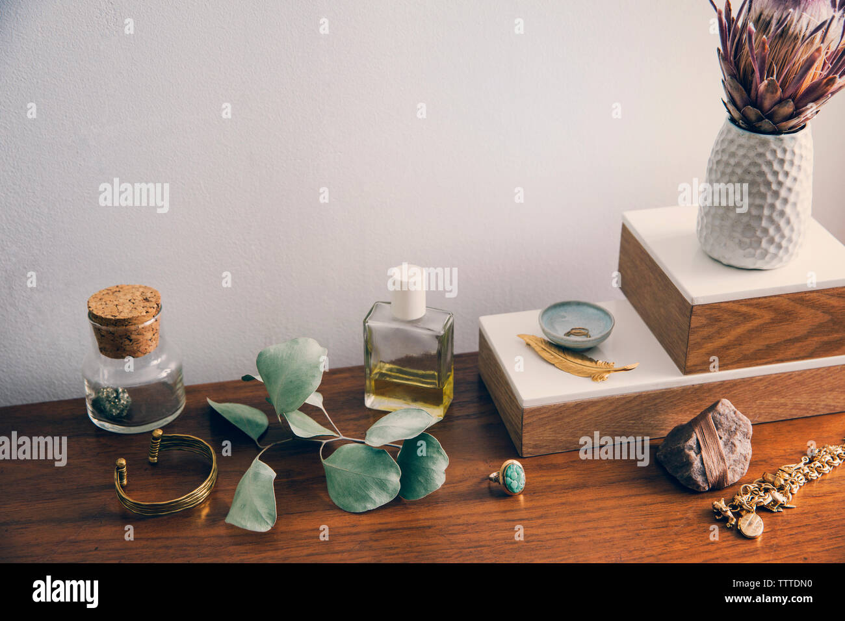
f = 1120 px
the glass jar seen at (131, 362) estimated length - 9.7cm
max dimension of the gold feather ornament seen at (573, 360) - 8.0cm
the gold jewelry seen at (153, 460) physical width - 6.6cm
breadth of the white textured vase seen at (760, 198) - 8.5cm
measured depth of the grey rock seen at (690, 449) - 68.8cm
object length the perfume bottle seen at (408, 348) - 9.4cm
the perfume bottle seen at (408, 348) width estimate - 5.8cm
